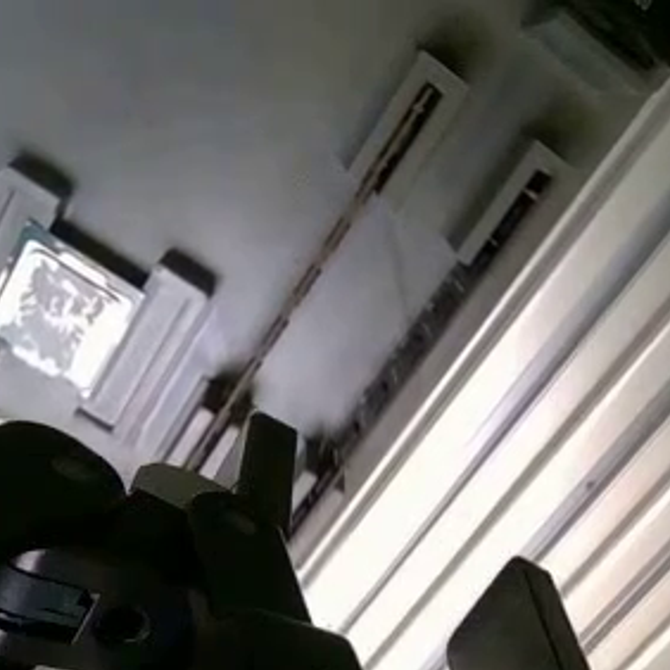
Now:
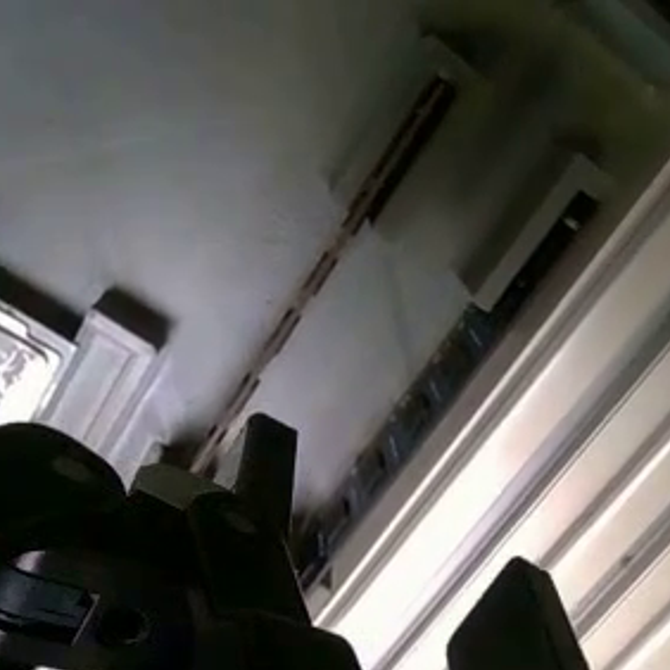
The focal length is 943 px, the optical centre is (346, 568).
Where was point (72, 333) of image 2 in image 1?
[141, 283]
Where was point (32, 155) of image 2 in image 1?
[112, 142]
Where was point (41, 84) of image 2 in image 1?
[121, 87]
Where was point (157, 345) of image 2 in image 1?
[208, 294]
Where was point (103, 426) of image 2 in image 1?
[161, 362]
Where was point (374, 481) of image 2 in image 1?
[379, 402]
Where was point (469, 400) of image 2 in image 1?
[456, 342]
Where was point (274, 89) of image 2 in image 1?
[302, 91]
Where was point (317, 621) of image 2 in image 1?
[332, 530]
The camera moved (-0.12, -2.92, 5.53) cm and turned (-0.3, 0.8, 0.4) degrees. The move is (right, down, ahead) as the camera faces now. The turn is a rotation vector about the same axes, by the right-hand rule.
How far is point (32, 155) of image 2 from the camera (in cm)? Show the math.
Match in image 1: (112, 142)
Lens distortion: small
Without the rotation = (112, 142) rotated by (0.3, -0.8, -0.4) degrees = (94, 136)
Parallax in x = 94 − 32 = 62 px
Pixels from centre = 94 − 346 = -252 px
Depth = (focal length × move right − pixels from centre × move ahead) / parallax = (943 × (-0.12) − (-252) × 5.53) / 62 = (-113.16 − (-1393.56)) / 62 = 1280.4 / 62 = 20.7 cm
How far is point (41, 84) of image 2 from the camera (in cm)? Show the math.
Match in image 1: (121, 87)
Lens distortion: small
Without the rotation = (121, 87) rotated by (0.3, -0.8, -0.4) degrees = (103, 81)
Parallax in x = 103 − 41 = 62 px
Pixels from centre = 103 − 346 = -243 px
Depth = (focal length × move right − pixels from centre × move ahead) / parallax = (943 × (-0.12) − (-243) × 5.53) / 62 = (-113.16 − (-1343.79)) / 62 = 1230.63 / 62 = 19.8 cm
